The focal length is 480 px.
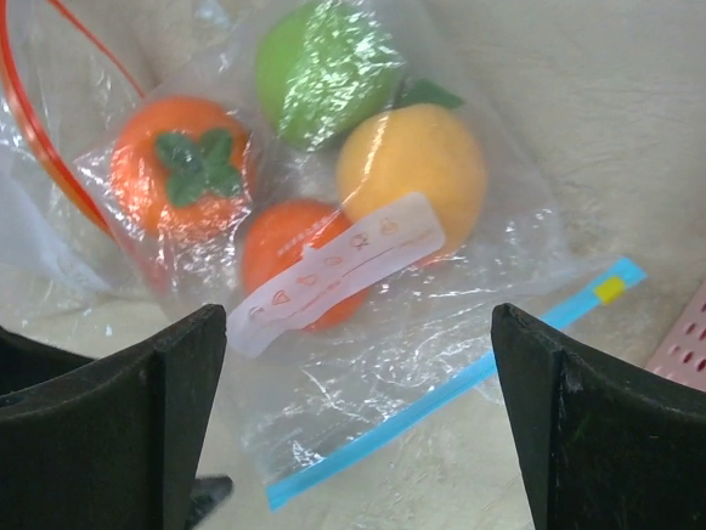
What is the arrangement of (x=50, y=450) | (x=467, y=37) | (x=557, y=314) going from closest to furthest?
(x=50, y=450)
(x=557, y=314)
(x=467, y=37)

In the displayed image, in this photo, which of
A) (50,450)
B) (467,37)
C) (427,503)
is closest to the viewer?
(50,450)

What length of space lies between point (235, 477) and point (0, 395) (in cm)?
16.6

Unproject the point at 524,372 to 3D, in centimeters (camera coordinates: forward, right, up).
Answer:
(12.0, 4.4, -2.7)

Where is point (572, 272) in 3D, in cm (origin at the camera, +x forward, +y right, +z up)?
(28.9, 13.5, -0.5)

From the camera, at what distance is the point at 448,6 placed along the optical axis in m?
0.293

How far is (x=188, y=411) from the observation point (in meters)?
0.118

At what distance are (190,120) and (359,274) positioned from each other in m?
0.132

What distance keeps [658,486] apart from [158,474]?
93 millimetres

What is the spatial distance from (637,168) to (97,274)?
36.5cm

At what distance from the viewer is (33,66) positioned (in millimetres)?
346

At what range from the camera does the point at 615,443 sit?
0.253 ft

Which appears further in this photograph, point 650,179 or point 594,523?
point 650,179

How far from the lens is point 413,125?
0.237 metres

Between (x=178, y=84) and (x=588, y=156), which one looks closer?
(x=588, y=156)

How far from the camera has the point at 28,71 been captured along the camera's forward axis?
1.139 ft

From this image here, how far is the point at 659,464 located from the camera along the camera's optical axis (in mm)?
65

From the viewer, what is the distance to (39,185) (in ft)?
1.125

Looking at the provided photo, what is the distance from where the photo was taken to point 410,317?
0.309 m

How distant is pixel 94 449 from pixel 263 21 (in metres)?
0.305

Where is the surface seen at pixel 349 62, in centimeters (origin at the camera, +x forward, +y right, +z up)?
(24.6, -0.2, 10.5)

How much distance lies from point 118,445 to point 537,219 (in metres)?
0.265

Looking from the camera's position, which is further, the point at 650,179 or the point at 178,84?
the point at 178,84
